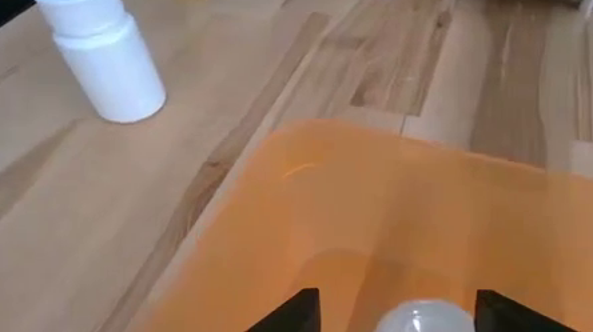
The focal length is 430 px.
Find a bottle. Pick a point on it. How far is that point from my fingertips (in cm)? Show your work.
Where the fingertips would meet: at (404, 305), depth ≈ 10.9 cm
Bottle: at (98, 39), depth ≈ 21.4 cm
Ahead = object depth - fingertip depth = 21.4 - 10.9 = 10.5 cm
Right of the fingertips ≈ -14.3 cm
Down from the fingertips ≈ -11.5 cm
Distance = √(ahead² + right² + down²) = √(10.5² + (-14.3)² + (-11.5)²) = 21.1 cm
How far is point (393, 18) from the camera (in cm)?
33.0
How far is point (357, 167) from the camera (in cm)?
16.1
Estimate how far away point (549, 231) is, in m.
0.160
